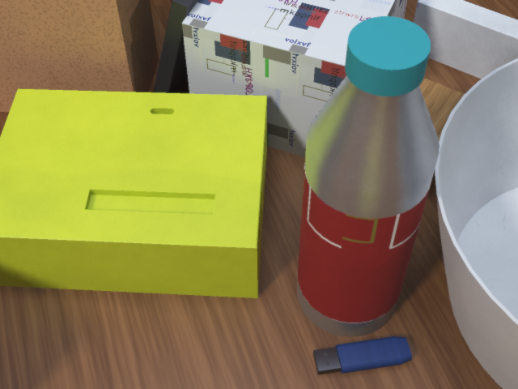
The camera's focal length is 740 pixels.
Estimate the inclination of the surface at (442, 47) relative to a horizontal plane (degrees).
~90 degrees
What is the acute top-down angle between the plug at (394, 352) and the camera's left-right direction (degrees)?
~9 degrees
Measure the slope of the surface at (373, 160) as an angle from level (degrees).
~67 degrees
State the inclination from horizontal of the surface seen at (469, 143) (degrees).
~76 degrees
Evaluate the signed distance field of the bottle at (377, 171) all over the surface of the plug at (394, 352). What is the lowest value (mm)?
~5 millimetres
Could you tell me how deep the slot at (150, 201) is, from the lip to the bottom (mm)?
~5 millimetres
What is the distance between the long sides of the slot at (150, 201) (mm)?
~14 millimetres
